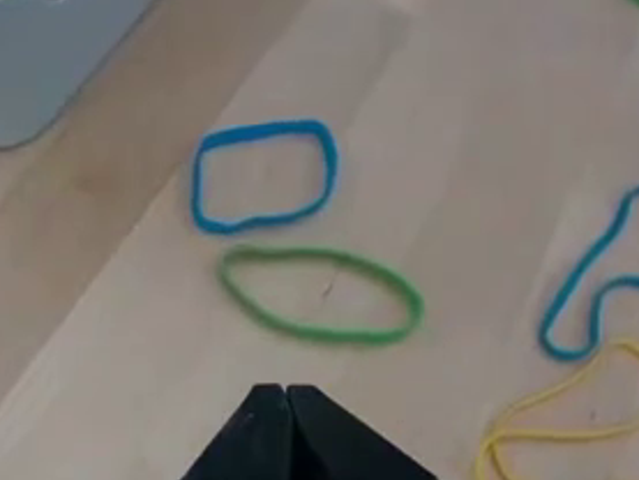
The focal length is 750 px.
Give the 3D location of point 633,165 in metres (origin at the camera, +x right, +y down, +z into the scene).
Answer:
(0.128, -0.030, 0.341)

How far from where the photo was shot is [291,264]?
280 mm

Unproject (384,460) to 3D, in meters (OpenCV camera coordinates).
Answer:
(0.007, 0.023, 0.080)

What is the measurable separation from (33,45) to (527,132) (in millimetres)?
206

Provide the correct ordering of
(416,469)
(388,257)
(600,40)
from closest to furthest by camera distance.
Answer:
(416,469) → (388,257) → (600,40)

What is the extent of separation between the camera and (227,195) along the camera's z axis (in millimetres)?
289

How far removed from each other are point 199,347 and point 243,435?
17.3 centimetres

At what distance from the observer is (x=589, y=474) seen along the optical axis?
0.26 meters

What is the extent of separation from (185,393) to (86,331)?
4.1 cm

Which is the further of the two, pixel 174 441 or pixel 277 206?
pixel 277 206

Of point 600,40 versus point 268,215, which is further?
point 600,40

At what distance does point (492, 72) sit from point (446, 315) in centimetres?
12.5

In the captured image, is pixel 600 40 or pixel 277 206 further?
pixel 600 40

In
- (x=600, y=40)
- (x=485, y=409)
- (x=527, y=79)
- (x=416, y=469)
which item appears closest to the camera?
(x=416, y=469)

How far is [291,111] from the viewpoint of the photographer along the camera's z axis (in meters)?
0.32

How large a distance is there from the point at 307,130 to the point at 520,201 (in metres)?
0.09

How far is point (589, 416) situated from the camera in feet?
0.90

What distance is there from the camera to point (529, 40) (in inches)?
14.45

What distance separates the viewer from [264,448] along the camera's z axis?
0.08m

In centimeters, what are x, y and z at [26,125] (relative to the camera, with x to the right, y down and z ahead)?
(-11.1, -4.4, 27.2)

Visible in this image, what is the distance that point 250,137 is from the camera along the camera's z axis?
0.31m

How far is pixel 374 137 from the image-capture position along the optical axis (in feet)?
1.05

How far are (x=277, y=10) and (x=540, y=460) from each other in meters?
0.22
